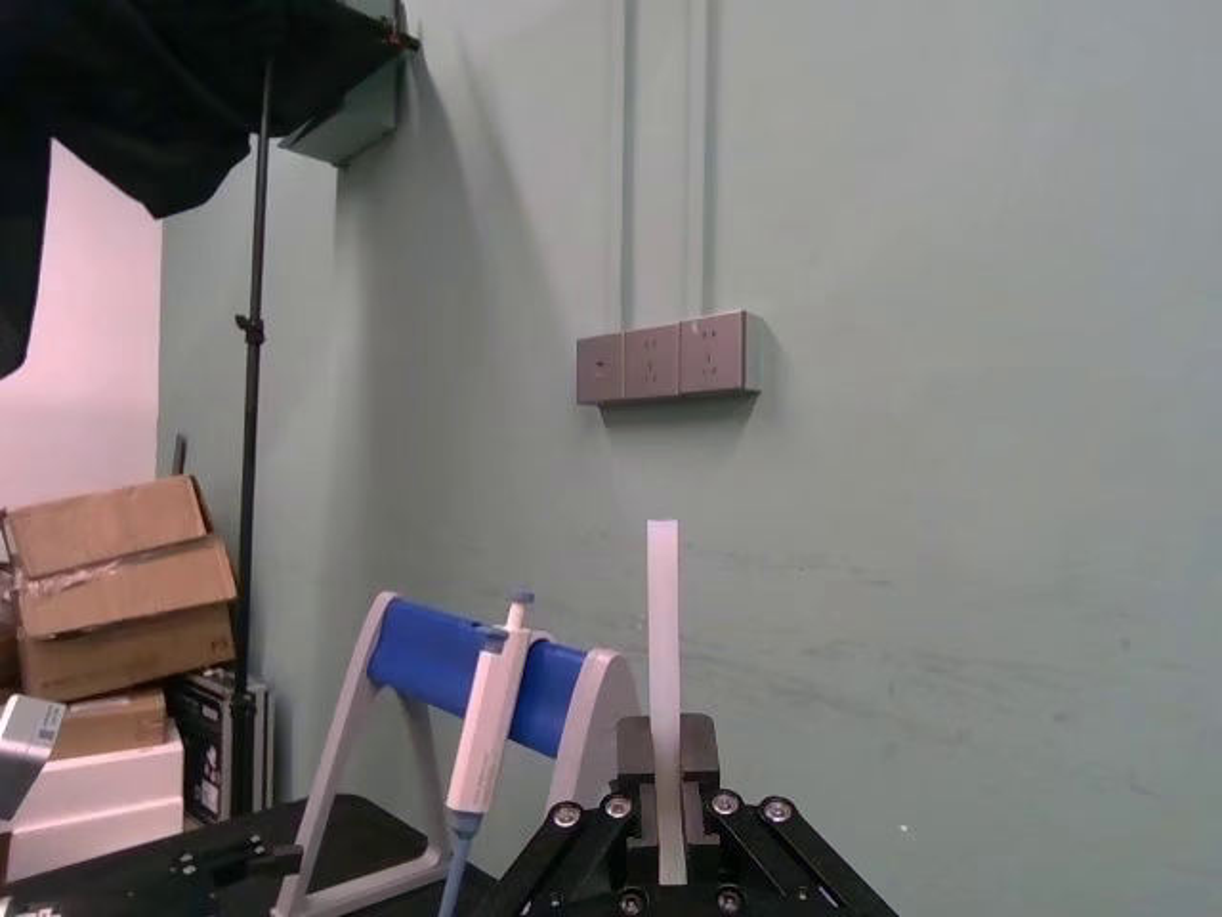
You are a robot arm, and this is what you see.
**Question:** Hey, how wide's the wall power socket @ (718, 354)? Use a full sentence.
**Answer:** The wall power socket @ (718, 354) has a width of 8.8 centimeters.

